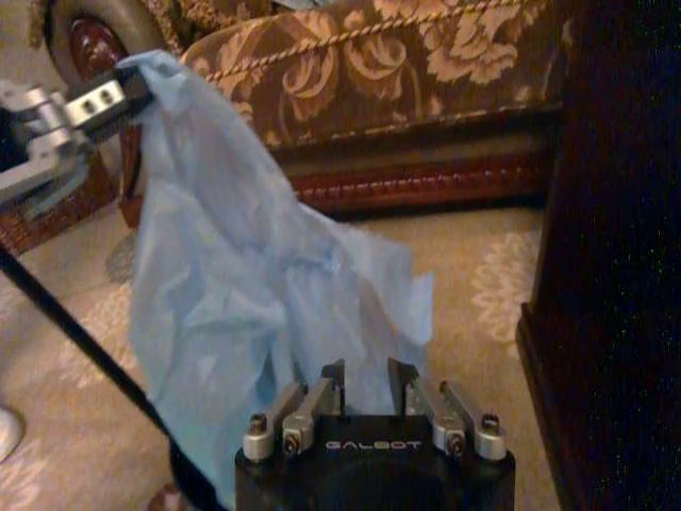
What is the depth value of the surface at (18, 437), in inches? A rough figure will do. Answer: It's 29in away.
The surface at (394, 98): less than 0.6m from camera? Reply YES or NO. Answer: NO
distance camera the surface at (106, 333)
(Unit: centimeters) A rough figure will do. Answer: It's 93cm away.
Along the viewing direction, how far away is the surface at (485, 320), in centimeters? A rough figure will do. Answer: It's about 77cm away.
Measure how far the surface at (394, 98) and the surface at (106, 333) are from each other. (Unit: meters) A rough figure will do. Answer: Close to 0.88m.
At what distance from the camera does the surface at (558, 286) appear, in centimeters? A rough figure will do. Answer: That's 61cm.
